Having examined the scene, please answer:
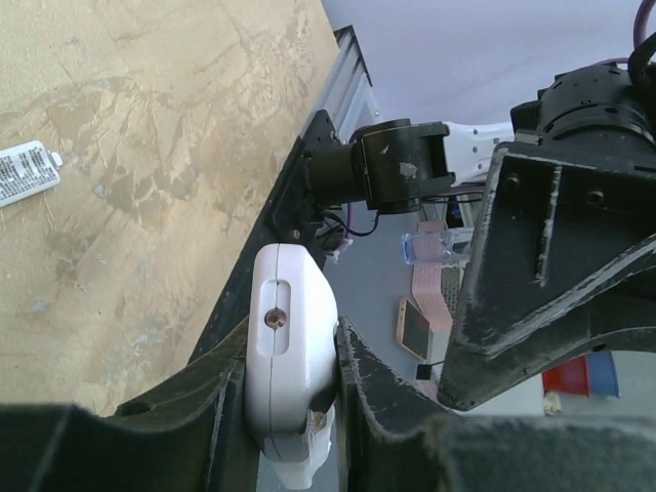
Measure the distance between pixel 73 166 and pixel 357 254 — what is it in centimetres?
40.5

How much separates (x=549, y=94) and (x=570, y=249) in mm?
133

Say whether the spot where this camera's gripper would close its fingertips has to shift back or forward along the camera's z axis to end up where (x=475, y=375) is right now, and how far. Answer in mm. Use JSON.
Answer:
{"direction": "forward", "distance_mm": 22}

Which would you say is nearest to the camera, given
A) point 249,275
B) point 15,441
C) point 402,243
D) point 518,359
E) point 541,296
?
point 15,441

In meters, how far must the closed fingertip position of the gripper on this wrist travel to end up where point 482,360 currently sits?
0.076

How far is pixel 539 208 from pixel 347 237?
394 mm

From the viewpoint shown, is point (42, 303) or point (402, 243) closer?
point (42, 303)

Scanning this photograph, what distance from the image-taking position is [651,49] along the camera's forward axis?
0.702 ft

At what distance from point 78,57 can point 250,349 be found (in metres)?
0.244

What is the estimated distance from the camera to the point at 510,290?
147 millimetres

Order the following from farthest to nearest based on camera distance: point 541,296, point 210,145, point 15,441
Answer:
point 210,145, point 541,296, point 15,441

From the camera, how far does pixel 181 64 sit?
334 mm

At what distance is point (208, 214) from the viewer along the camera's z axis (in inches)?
13.57

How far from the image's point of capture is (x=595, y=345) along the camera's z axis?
19.1 cm

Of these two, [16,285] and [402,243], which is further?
[402,243]

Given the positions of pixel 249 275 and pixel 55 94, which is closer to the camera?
pixel 55 94

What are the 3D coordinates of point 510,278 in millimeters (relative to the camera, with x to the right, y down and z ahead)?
(62, 11, 150)

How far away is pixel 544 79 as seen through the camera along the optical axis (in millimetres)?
657

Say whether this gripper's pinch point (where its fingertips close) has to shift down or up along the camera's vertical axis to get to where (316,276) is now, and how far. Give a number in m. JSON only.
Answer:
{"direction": "up", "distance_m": 0.018}

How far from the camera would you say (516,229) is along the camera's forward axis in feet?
0.531

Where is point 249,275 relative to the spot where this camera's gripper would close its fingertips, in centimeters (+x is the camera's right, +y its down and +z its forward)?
(-6.0, 0.0, 23.8)

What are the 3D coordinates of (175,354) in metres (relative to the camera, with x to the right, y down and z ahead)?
(-0.105, 0.074, 0.301)

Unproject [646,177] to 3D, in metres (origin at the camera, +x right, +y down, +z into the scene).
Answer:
(0.112, -0.024, 0.154)

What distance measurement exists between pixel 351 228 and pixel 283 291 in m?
0.473

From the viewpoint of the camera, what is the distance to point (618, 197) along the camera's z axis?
0.161 metres

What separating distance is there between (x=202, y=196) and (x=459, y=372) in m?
0.242

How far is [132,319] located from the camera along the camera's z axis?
0.273 m
